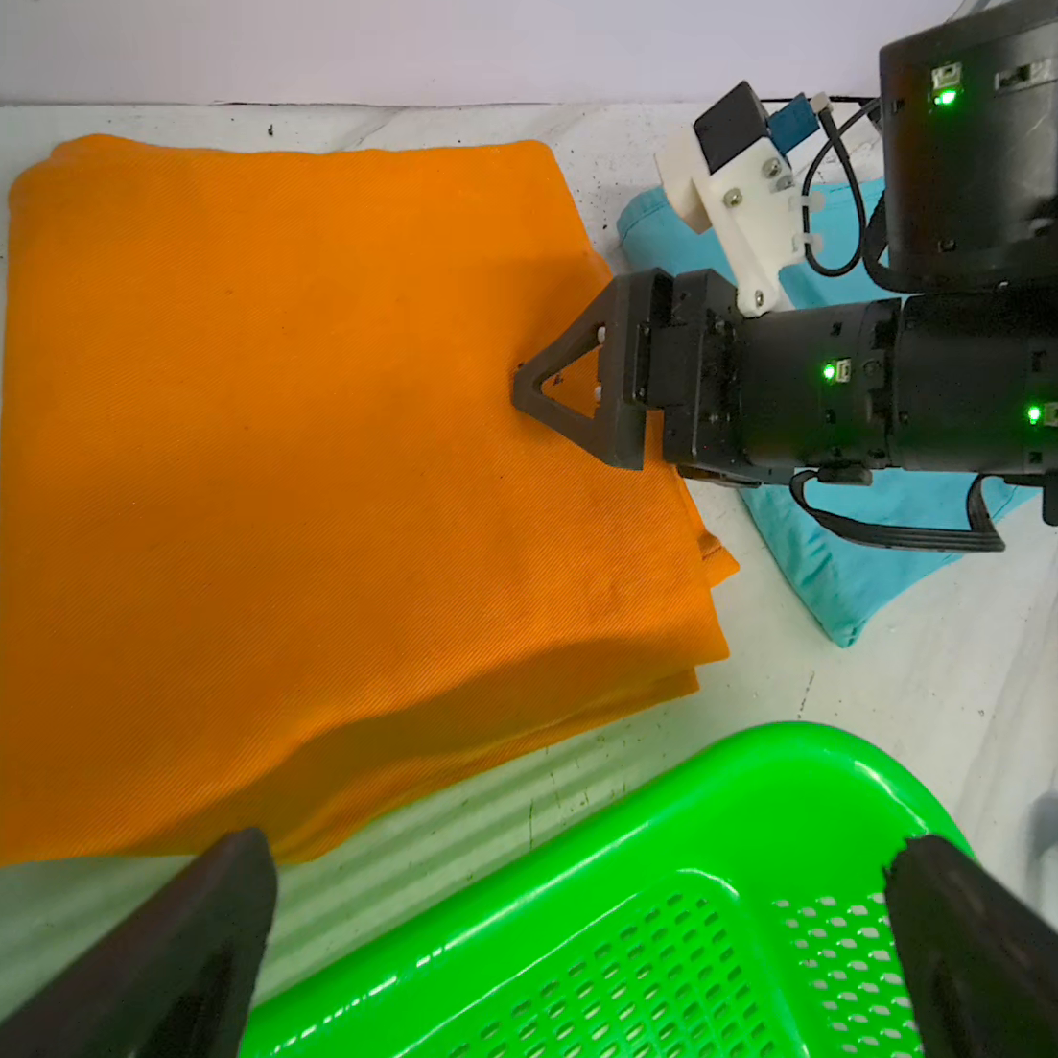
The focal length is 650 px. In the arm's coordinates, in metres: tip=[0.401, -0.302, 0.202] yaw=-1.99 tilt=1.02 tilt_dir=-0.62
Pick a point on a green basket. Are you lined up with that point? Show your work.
Green basket: at (678, 951)
Spot straight below the gripper: (495, 882)
Gap right in the picture ≈ 0.092 m
Gap up in the picture ≈ -0.020 m
Picture right, in the arm's axes = (cos(yaw), sin(yaw)) = (cos(-1.99), sin(-1.99)) = (-0.407, -0.913)
Picture up, in the arm's axes = (-sin(yaw), cos(yaw)) = (0.913, -0.407)
Move = gap right × picture right + gap up × picture up = 0.092 × (-0.407, -0.913) + (-0.020) × (0.913, -0.407) = (-0.056, -0.076) m
Target = tip + move = (0.401, -0.302) + (-0.056, -0.076) = (0.345, -0.378) m
Length of the move = √((-0.056)² + (-0.076)²) = 0.094 m
Lined up (within 0.02 m)? 0.094 ≥ 0.02, so no
